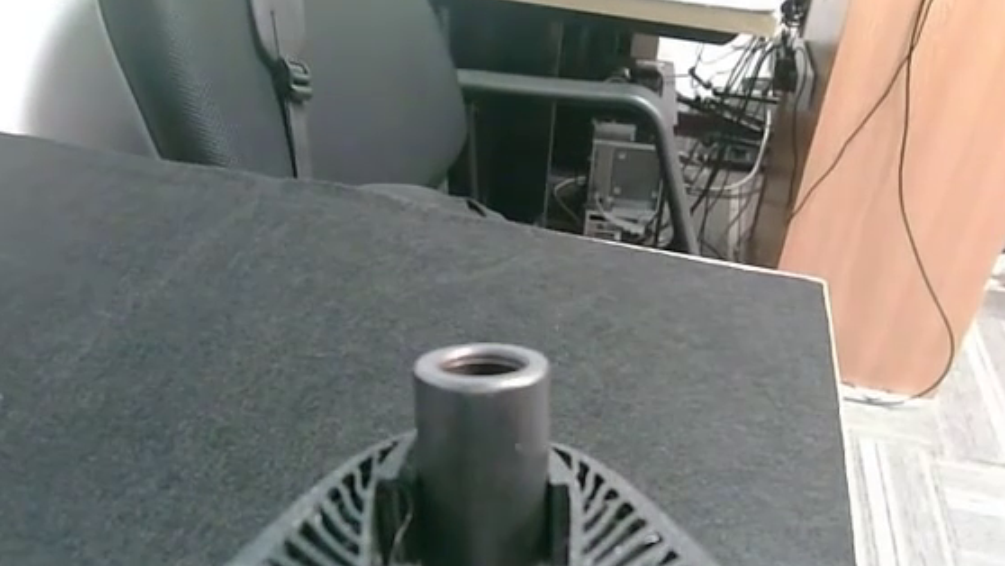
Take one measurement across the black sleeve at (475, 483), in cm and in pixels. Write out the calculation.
Actual size ≈ 1.9 cm
Opposite edges: (413, 483), (546, 483)
Size in pixels = 546 - 413 = 133 px
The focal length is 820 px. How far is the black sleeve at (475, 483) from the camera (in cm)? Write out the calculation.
Distance from the camera = focal length × actual size / size in pixels = 820 × 1.9 / 133 = 11.7 cm
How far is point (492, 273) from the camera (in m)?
0.372
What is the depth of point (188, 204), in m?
0.396
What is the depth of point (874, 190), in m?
1.111
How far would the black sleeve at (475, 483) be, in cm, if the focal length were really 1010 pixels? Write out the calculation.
Distance from the camera = focal length × actual size / size in pixels = 1010 × 1.9 / 133 = 14.4 cm
